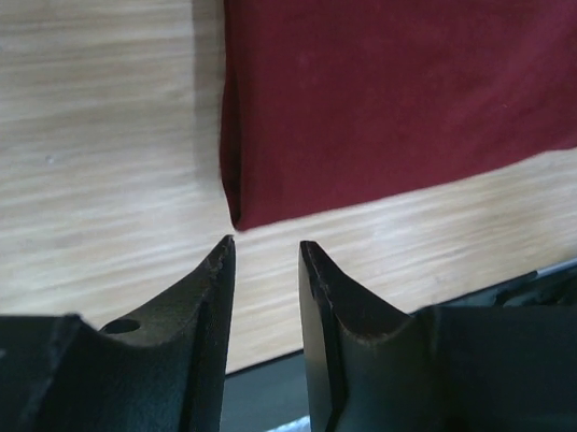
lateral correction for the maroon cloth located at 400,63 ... right
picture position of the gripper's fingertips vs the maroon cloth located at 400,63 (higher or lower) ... lower
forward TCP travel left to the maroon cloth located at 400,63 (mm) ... 73
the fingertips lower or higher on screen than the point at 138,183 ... lower
